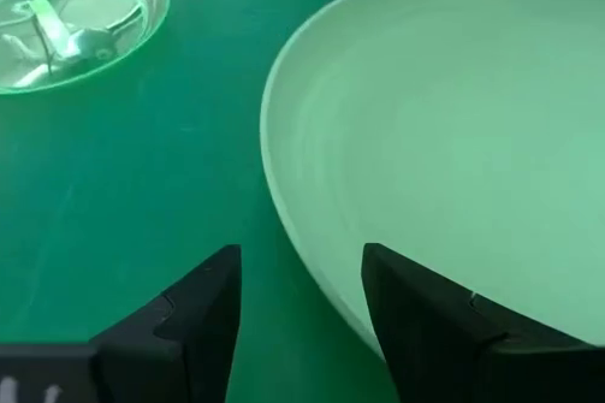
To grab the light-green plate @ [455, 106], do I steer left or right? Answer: right
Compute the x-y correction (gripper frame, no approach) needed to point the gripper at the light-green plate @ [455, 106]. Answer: right: 0.091m; up: 0.031m
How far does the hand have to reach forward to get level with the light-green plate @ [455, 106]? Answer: about 0.113m
